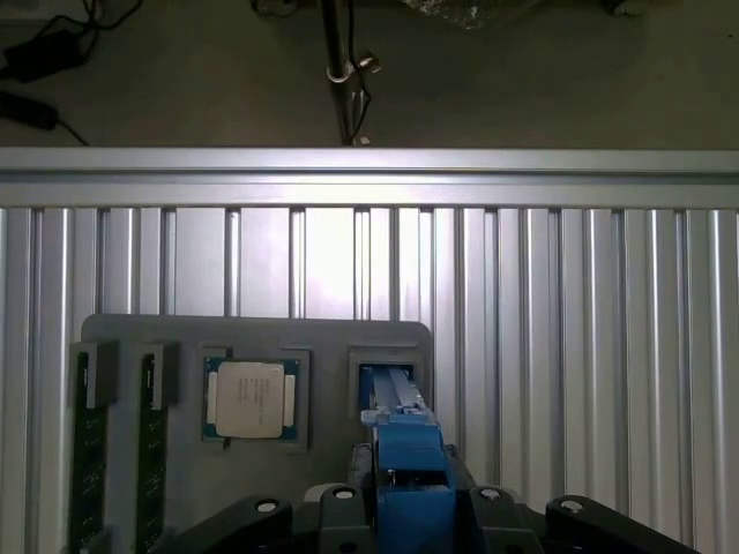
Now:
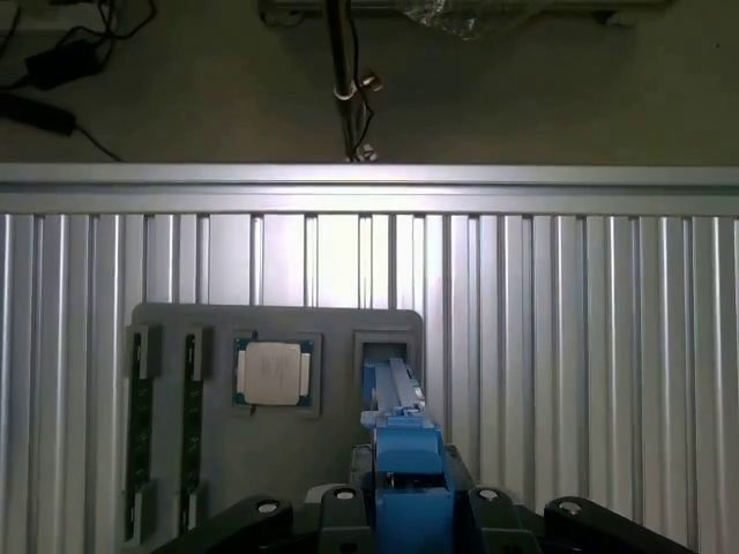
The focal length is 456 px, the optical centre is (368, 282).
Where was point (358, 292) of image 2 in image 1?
[354, 300]
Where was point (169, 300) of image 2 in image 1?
[127, 311]
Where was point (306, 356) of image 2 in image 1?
[291, 378]
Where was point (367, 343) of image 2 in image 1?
[365, 364]
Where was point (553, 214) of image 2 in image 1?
[585, 206]
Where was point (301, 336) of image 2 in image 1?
[286, 354]
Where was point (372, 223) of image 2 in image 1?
[370, 218]
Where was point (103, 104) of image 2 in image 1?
[87, 97]
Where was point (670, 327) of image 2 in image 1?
[724, 340]
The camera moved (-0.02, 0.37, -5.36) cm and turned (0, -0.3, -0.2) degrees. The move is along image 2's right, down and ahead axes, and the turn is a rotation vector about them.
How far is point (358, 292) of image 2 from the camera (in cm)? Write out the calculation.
Match in image 1: (354, 300)
Lens distortion: small
Corrected for the turn = (354, 300) rotated by (0, 0.3, 0.2) degrees = (356, 300)
Shift in y = 300 − 292 = 8 px, too small to triangulate
Depth ≈ 32.9 cm
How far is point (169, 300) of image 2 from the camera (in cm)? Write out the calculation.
Match in image 1: (127, 311)
Lens distortion: small
Corrected for the turn = (127, 311) rotated by (0, 0.3, 0.2) degrees = (130, 310)
Shift in x = 130 − 169 = -39 px
Pixels from centre = 130 − 368 = -238 px
Depth = (focal length × move right − pixels from centre × move ahead) ÷ shift = (456 × (-0.02) − (-238) × (-5.36)) ÷ (-39) = (-9.12 − 1275.68) ÷ (-39) = -1284.8 ÷ (-39) = 32.9 cm
